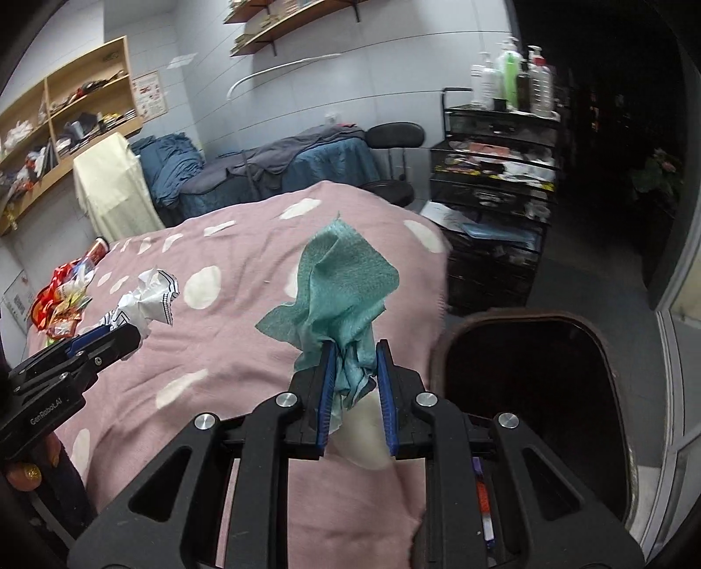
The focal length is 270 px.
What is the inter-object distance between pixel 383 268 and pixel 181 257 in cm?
46.7

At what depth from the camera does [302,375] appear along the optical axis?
94mm

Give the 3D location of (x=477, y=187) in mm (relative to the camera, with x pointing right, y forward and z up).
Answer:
(302, 591, 238)

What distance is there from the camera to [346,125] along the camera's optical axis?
124.2 centimetres

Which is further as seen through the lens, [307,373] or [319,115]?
[319,115]

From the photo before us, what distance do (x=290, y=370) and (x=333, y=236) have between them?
0.111m

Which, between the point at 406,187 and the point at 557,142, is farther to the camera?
the point at 406,187

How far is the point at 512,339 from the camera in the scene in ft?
0.901

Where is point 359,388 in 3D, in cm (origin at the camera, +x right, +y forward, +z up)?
(0.2, 12.2, -5.0)

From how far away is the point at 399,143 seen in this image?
1.146 m

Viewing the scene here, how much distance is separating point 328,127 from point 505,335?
50.37 inches

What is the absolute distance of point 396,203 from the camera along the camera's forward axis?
3.457ft

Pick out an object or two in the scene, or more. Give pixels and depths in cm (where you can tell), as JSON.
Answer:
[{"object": "wrapper", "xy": [148, 298], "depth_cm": 14.0}, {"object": "dark open bin", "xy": [539, 394], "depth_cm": 30.8}, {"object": "teal tissue", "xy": [342, 280], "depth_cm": 11.0}, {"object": "red can", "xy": [96, 251]}]

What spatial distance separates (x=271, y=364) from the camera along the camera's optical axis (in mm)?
182

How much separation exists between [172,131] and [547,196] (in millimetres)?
3291

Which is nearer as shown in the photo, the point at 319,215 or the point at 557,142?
the point at 319,215

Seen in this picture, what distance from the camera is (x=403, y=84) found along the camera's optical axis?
3.407 feet

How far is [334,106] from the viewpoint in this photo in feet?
4.364
